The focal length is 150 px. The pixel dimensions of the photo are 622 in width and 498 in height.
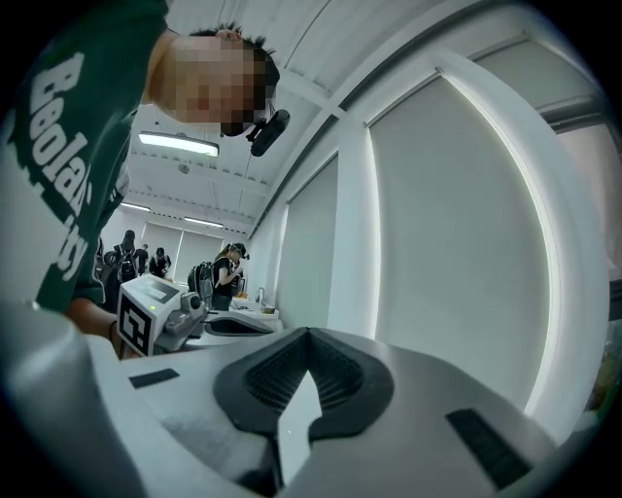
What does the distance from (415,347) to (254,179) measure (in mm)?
2682

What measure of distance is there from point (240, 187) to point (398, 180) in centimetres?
222.5

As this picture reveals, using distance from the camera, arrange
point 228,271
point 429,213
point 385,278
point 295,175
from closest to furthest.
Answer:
point 429,213 < point 385,278 < point 228,271 < point 295,175

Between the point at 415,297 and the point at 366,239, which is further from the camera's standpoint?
the point at 366,239

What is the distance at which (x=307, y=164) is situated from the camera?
1624mm

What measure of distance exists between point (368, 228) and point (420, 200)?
29.5 cm

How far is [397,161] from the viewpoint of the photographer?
2.355 ft

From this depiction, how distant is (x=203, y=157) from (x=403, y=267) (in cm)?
261.4

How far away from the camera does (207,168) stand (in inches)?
71.14

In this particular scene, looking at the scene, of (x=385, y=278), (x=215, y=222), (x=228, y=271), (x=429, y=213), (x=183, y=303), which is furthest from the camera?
(x=215, y=222)

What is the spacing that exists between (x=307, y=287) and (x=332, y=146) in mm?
1372

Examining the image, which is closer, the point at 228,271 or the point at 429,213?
the point at 429,213

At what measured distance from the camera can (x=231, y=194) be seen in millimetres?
2538

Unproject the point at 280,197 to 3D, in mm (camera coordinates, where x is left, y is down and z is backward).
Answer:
(516, -916, -2372)

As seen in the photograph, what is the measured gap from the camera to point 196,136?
125.4 cm

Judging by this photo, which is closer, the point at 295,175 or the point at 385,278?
the point at 385,278

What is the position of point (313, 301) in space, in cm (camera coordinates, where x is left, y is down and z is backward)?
(-2.1, 42.5, -124.5)

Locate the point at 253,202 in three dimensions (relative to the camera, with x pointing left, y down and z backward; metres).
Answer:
(1.198, -1.025, -2.854)

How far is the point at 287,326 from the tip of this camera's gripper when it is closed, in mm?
1688

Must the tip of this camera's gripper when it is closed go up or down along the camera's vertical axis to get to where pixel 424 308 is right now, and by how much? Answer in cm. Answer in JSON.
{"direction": "down", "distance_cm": 18.2}

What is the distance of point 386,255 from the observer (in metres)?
0.728

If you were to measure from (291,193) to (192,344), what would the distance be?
2169 millimetres

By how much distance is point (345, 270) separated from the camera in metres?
0.740

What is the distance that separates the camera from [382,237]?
0.768 metres

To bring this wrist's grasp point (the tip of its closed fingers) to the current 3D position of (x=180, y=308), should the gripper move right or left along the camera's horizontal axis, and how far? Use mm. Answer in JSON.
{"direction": "left", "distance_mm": 149}

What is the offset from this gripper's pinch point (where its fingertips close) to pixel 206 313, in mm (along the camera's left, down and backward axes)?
(135, 31, -61)

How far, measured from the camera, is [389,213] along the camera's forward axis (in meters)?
0.748
